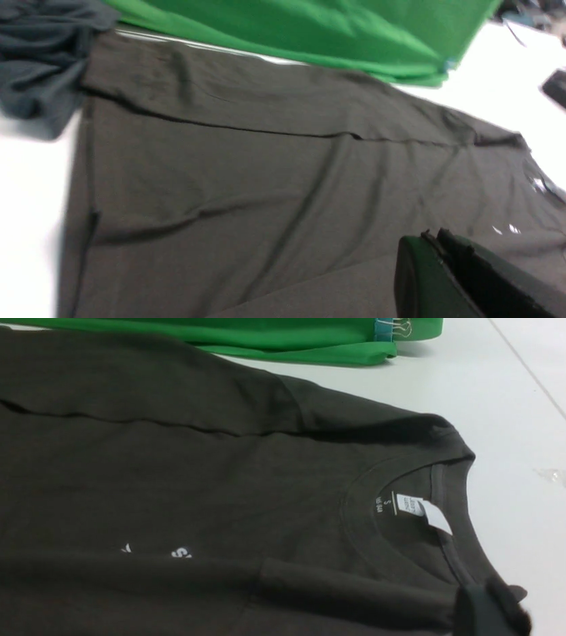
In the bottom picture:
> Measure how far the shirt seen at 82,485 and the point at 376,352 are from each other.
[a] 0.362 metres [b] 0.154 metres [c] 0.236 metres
[a]
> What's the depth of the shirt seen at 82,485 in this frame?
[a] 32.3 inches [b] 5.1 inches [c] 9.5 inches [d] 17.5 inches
[d]
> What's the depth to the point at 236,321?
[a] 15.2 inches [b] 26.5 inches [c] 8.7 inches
[b]
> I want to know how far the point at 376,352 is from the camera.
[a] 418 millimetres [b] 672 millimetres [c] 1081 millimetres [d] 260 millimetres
[b]
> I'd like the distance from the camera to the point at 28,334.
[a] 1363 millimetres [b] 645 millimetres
[b]
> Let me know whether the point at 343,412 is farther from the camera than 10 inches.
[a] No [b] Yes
[b]
